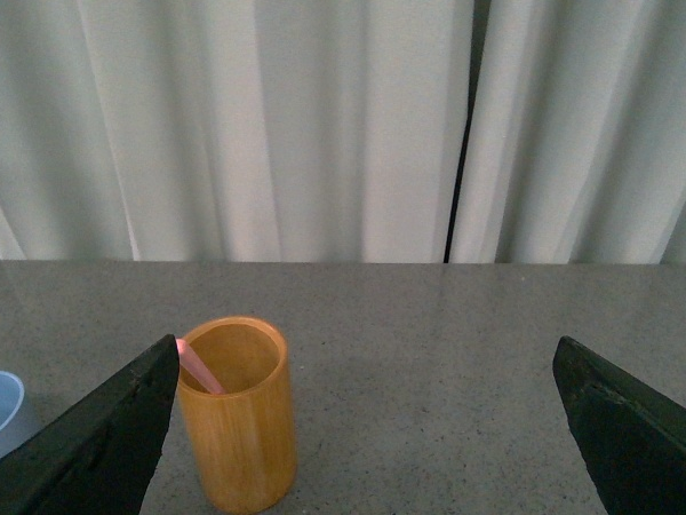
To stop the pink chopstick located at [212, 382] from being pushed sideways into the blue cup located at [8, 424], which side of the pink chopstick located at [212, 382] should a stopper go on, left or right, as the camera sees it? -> Left.
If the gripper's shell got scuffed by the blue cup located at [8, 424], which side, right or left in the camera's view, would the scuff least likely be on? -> Right.
